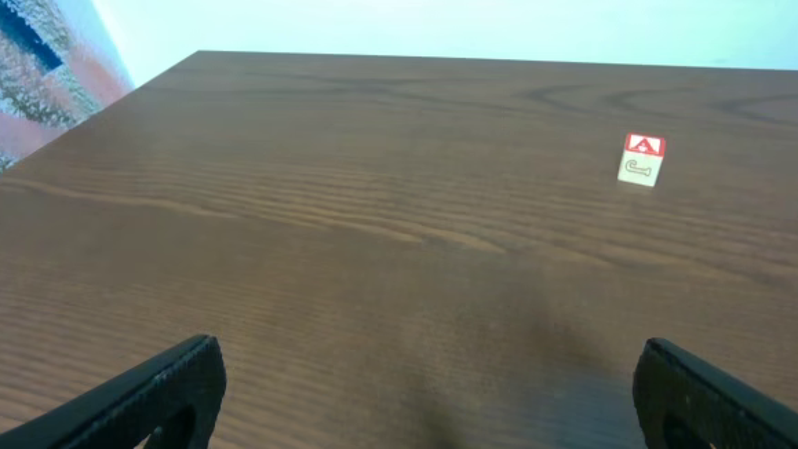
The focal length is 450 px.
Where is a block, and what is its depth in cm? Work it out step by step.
Pixel: (644, 146)
Edges: (637, 184), (646, 136)
Span in the image = √((646 - 637)² + (184 - 136)²) = 49 px
Real span ≈ 3.9 cm
Depth = focal length × real span / span in the image = 450 × 3.9 / 49 = 35.8 cm
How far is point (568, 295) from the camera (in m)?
0.292
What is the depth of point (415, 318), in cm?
28.5
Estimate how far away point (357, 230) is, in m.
0.352
